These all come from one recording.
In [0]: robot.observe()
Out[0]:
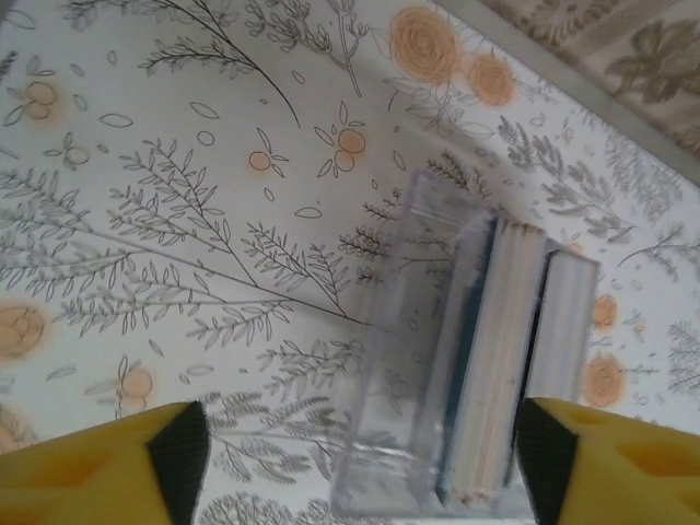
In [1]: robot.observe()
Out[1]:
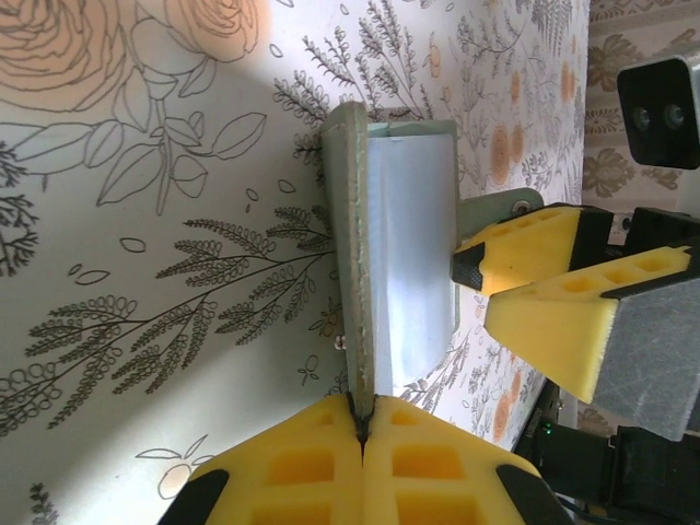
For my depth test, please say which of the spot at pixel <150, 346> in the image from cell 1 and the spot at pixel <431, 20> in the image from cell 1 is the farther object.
spot at pixel <431, 20> in the image from cell 1
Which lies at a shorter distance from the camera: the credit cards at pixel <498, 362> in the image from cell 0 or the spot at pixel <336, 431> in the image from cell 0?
credit cards at pixel <498, 362> in the image from cell 0
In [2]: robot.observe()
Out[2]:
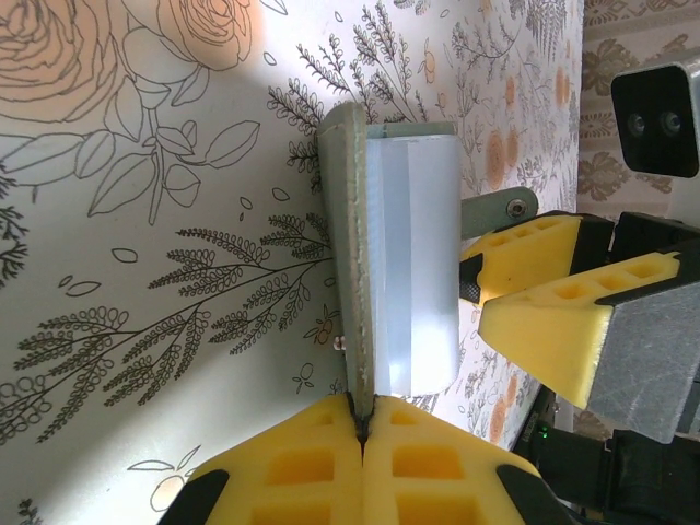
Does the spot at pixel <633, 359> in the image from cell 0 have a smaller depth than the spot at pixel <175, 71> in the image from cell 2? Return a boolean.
False
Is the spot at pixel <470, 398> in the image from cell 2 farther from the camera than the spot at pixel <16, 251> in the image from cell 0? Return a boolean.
True
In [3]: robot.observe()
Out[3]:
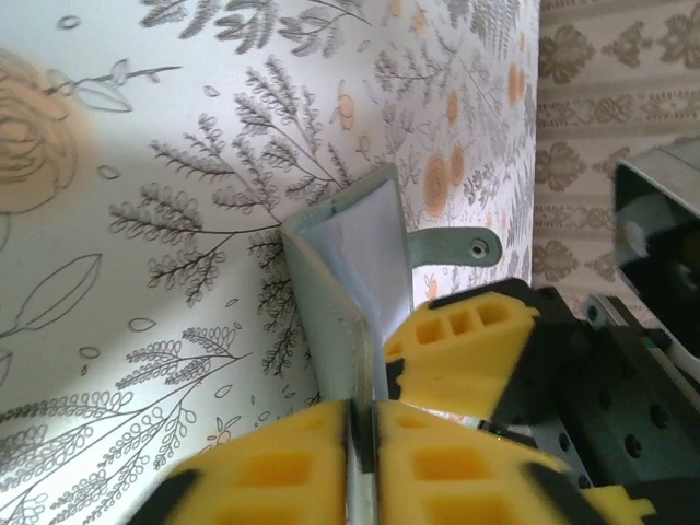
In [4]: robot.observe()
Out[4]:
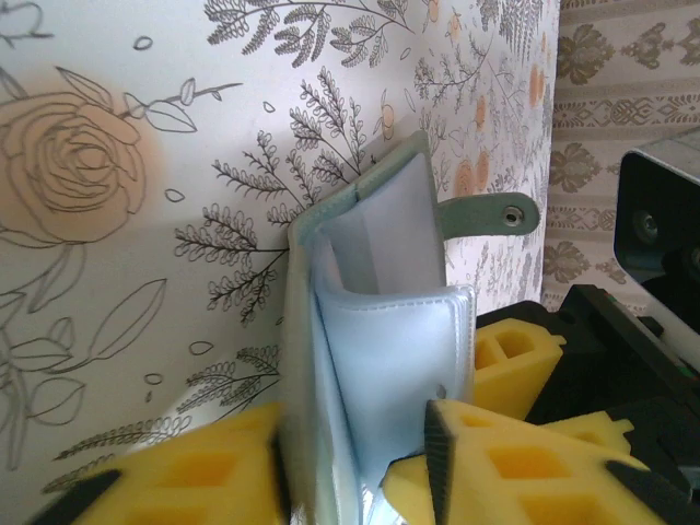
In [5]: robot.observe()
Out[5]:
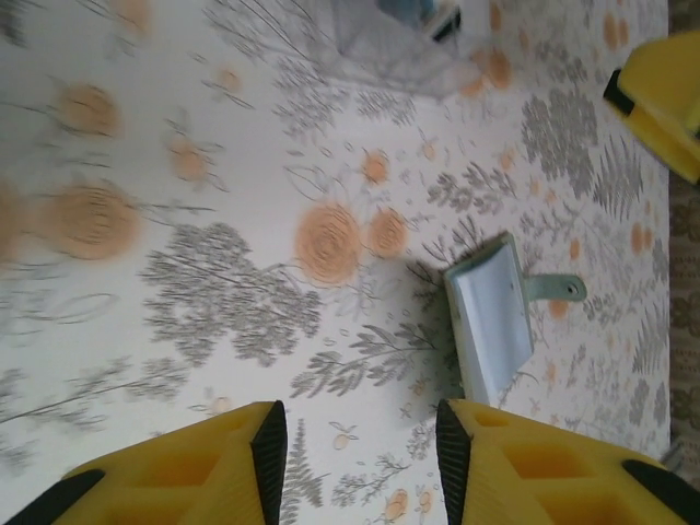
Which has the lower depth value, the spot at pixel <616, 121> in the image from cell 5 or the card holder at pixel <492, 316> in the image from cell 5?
card holder at pixel <492, 316> in the image from cell 5
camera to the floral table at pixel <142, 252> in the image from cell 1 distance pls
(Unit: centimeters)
9.1
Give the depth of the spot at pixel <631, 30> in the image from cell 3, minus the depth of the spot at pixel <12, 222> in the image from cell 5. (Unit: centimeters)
35.0
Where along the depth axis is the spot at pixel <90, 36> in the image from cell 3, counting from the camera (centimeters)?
8.9
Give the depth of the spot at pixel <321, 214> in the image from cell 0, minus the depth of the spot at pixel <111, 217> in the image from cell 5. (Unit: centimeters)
2.9
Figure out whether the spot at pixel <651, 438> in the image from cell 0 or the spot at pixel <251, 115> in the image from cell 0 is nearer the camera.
spot at pixel <651, 438> in the image from cell 0
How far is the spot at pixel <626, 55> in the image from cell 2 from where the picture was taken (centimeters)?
53.4
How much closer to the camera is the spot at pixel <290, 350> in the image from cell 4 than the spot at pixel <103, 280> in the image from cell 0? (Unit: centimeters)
5.9
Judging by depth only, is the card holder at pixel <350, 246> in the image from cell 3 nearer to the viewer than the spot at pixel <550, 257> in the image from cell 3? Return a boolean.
True
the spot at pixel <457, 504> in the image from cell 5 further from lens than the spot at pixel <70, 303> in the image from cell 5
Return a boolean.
False
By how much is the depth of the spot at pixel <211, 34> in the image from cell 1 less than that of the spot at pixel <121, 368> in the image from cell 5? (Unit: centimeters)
5.8
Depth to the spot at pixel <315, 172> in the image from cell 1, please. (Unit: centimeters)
13.4
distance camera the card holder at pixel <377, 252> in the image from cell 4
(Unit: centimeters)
13.9
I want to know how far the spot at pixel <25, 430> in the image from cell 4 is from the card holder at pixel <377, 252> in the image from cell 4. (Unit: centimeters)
9.8
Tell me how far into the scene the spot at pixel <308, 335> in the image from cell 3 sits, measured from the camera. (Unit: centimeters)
15.4
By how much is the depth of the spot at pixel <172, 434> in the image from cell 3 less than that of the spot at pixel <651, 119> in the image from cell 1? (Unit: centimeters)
5.2
